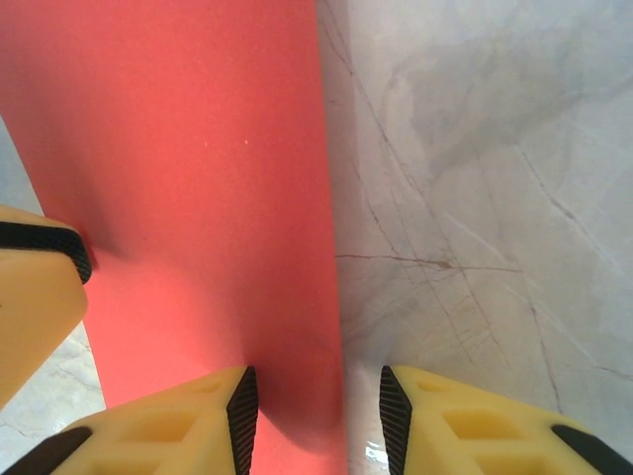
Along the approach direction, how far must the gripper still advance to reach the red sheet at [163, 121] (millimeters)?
About 22 mm along the axis.

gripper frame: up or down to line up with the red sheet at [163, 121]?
Move up.

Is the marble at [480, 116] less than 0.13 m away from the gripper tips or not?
Yes.

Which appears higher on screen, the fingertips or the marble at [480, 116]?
The marble at [480, 116] is higher in the photo.

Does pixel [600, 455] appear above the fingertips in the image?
No.

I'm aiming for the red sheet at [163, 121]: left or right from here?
Should be left.

